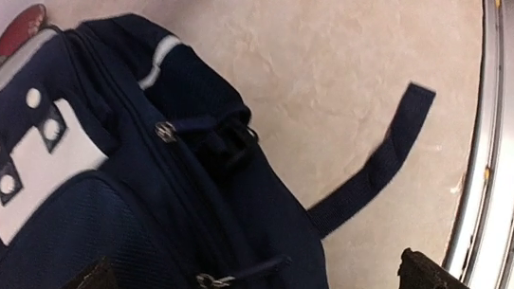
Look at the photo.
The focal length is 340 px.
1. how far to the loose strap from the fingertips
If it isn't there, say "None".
The loose strap is 16.3 centimeters away.
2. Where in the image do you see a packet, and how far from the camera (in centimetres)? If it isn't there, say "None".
None
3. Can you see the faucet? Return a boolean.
false
